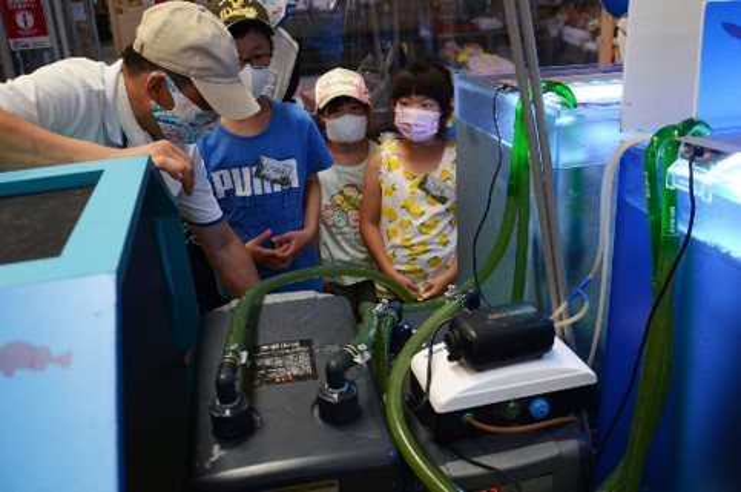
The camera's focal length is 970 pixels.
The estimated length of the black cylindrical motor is 19cm.
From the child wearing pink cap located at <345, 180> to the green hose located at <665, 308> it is 195cm.
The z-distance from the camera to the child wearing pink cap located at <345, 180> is 349cm.
